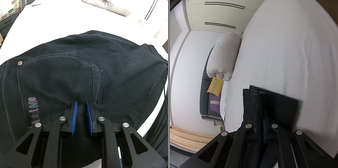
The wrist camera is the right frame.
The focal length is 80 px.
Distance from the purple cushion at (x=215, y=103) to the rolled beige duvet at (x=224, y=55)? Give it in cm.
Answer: about 105.9cm
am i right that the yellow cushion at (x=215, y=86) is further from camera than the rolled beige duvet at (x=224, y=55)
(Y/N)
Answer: Y
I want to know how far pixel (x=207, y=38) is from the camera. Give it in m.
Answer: about 1.675m
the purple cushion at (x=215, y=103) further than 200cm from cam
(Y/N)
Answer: N
